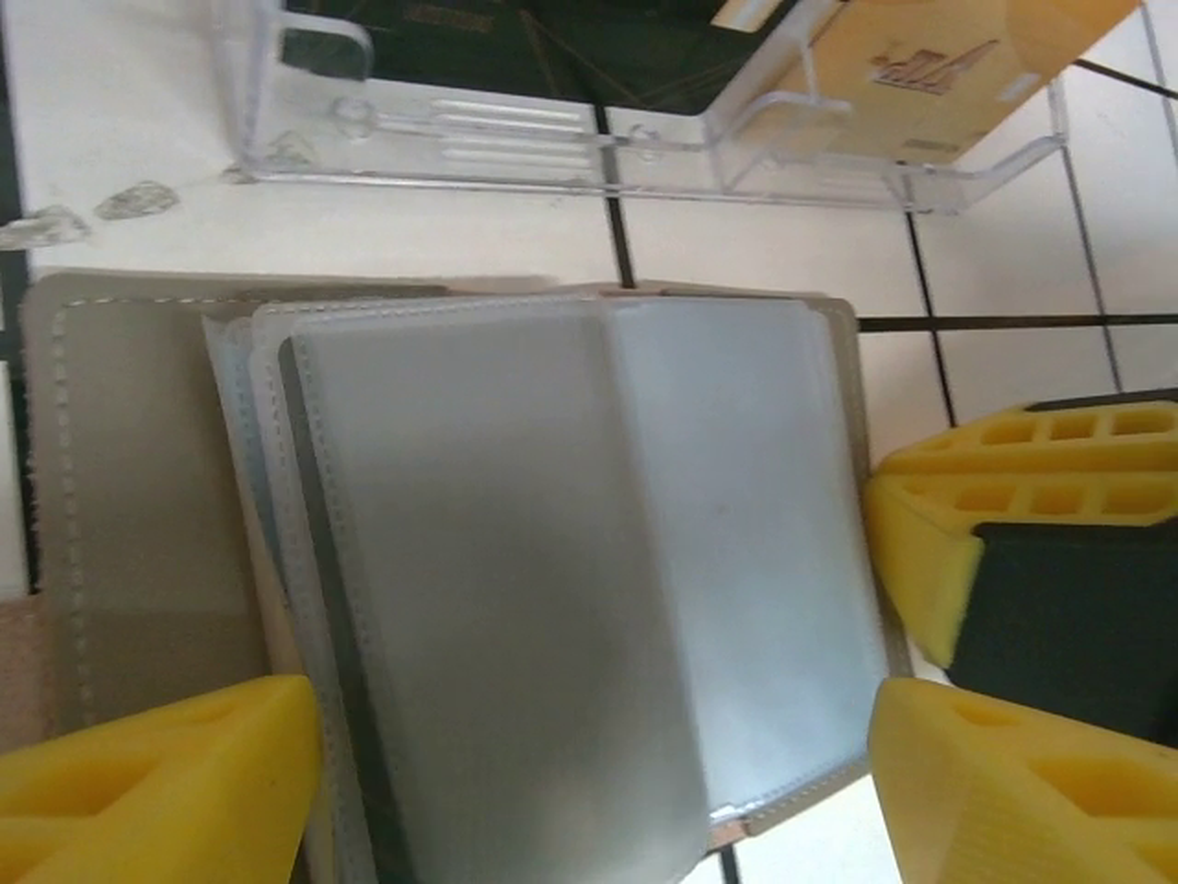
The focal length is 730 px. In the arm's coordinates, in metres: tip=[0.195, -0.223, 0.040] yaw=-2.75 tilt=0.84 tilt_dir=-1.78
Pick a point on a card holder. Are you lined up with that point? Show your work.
Card holder: at (553, 571)
Where the gripper would land, going straight down: (520, 692)
Gap right in the image ≈ 0.006 m
Gap up in the image ≈ 0.019 m
Image right, in the arm's axes = (cos(yaw), sin(yaw)) = (cos(-2.75), sin(-2.75)) = (-0.924, -0.382)
Image up, in the arm's axes = (-sin(yaw), cos(yaw)) = (0.382, -0.924)
Move = gap right × image right + gap up × image up = 0.006 × (-0.924, -0.382) + 0.019 × (0.382, -0.924) = (0.002, -0.020) m
New position = tip + move = (0.195, -0.223) + (0.002, -0.020) = (0.197, -0.243) m
Length of the move = √(0.002² + (-0.020)²) = 0.02010 m
Lined up (within 0.02 m)? 0.02010 ≥ 0.02, so no
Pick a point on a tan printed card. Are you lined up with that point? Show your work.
Tan printed card: at (921, 74)
Where the gripper would land, going straight down: (520, 692)
Gap right in the image ≈ 0.089 m
Gap up in the image ≈ 0.131 m
Image right, in the arm's axes = (cos(yaw), sin(yaw)) = (cos(-2.75), sin(-2.75)) = (-0.924, -0.382)
Image up, in the arm's axes = (-sin(yaw), cos(yaw)) = (0.382, -0.924)
Move = gap right × image right + gap up × image up = 0.089 × (-0.924, -0.382) + 0.131 × (0.382, -0.924) = (-0.032, -0.155) m
New position = tip + move = (0.195, -0.223) + (-0.032, -0.155) = (0.163, -0.378) m
Length of the move = √((-0.032)² + (-0.155)²) = 0.158 m
Lined up (within 0.02 m)? 0.158 ≥ 0.02, so no
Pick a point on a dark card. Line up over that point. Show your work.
Dark card: at (461, 37)
Where the gripper would land, going straight down: (520, 692)
Gap right in the image ≈ -0.016 m
Gap up in the image ≈ 0.105 m
Image right, in the arm's axes = (cos(yaw), sin(yaw)) = (cos(-2.75), sin(-2.75)) = (-0.924, -0.382)
Image up, in the arm's axes = (-sin(yaw), cos(yaw)) = (0.382, -0.924)
Move = gap right × image right + gap up × image up = -0.016 × (-0.924, -0.382) + 0.105 × (0.382, -0.924) = (0.055, -0.091) m
New position = tip + move = (0.195, -0.223) + (0.055, -0.091) = (0.250, -0.314) m
Length of the move = √(0.055² + (-0.091)²) = 0.106 m
Lined up before the move (within 0.02 m)? 0.106 ≥ 0.02, so no
